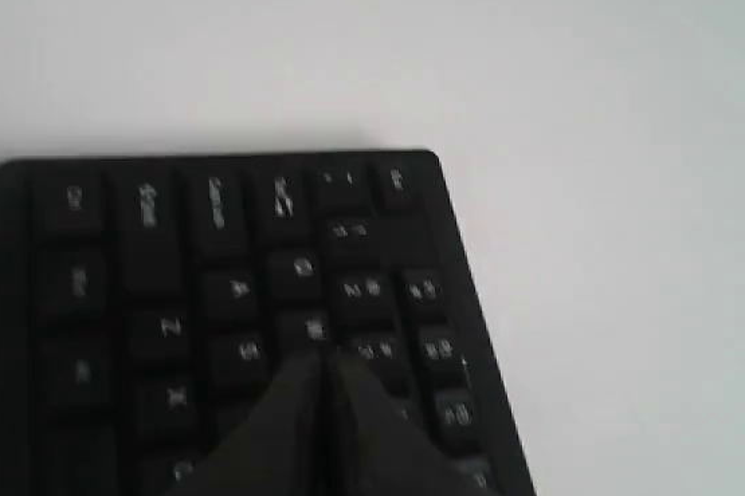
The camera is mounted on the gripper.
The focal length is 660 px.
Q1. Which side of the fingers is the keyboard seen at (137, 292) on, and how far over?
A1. left: 47 millimeters

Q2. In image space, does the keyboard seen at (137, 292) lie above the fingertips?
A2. yes

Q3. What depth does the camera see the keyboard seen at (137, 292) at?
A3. 171 millimeters

